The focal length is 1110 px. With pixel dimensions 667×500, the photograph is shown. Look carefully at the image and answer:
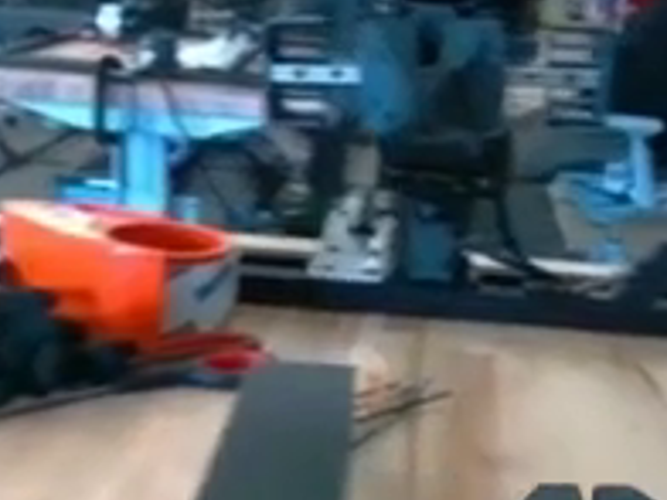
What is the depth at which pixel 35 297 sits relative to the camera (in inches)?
26.22

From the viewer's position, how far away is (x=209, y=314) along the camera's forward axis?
2.310 feet

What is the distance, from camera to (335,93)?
1.951 ft

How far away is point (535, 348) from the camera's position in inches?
27.56

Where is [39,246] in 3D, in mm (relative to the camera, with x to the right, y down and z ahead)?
(-180, 0, 724)

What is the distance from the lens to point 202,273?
694 mm

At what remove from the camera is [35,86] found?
232.2cm

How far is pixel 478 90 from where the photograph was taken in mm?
571

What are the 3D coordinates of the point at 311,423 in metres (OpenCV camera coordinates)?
(-0.008, 0.074, 0.469)

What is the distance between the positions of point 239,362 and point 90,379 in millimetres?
83

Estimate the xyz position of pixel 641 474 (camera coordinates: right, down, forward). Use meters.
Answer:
(0.153, 0.111, 0.525)

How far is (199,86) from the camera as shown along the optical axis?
227.5 centimetres

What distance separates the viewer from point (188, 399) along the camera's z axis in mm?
609

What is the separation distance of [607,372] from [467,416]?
0.120 m
